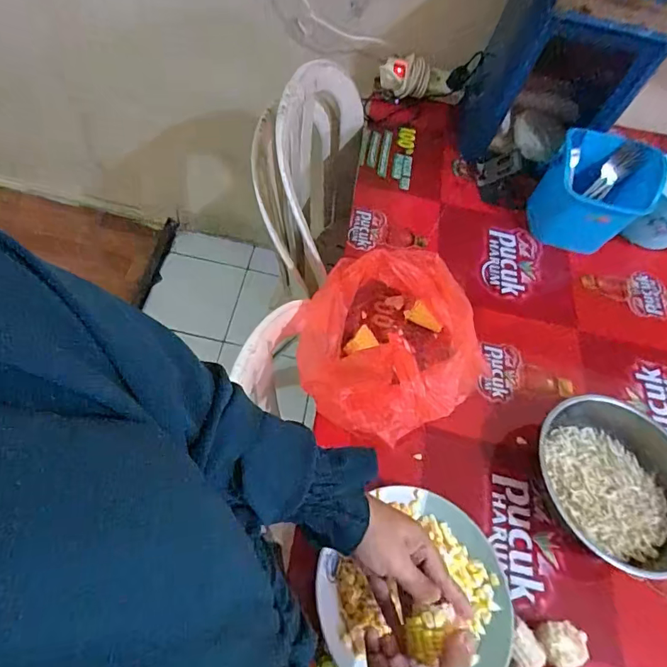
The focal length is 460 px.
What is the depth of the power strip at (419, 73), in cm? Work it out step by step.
Endpoints: (378, 75), (450, 75)
Physical size ≈ 15.3 cm
Size in pixels = 450 - 378 = 72 px
Distance = focal length · physical size / size in pixels = 460 · 15.3 / 72 = 97.8 cm
